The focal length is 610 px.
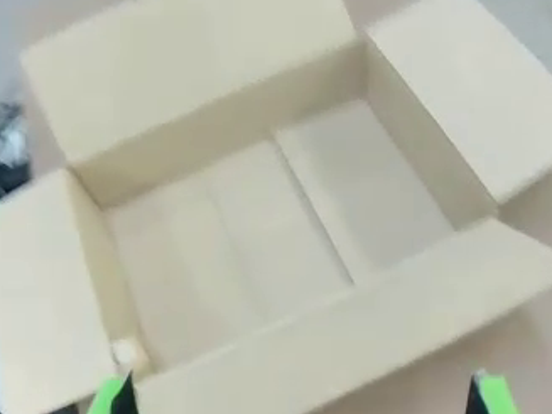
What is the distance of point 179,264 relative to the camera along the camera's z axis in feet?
2.095

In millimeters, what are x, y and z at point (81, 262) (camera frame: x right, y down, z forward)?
(-178, 51, 532)

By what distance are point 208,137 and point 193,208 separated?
0.267 feet

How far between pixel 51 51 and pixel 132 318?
0.285 meters

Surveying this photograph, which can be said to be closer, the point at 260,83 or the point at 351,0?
the point at 260,83

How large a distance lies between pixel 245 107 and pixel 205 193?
0.109 meters

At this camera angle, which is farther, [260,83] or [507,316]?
[260,83]

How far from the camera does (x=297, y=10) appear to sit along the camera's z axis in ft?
2.009

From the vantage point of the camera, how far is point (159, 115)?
0.614m

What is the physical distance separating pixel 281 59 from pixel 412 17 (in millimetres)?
149

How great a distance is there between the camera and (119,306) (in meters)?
0.569

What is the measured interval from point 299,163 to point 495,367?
0.310 m

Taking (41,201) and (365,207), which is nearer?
(41,201)

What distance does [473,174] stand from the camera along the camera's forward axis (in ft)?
1.722

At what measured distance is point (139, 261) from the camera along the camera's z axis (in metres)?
0.647

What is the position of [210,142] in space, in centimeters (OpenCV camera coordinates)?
(-7.4, -7.2, 67.1)

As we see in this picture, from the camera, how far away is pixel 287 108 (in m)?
0.685

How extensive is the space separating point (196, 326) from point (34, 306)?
0.544ft

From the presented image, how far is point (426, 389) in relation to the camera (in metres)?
0.537

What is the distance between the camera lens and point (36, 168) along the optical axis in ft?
2.421

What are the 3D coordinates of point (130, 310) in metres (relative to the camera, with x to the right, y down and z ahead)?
(-0.150, 0.106, 0.603)

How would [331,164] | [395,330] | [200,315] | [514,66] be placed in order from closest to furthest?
[395,330] → [514,66] → [200,315] → [331,164]

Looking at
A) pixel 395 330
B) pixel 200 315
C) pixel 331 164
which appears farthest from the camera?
pixel 331 164
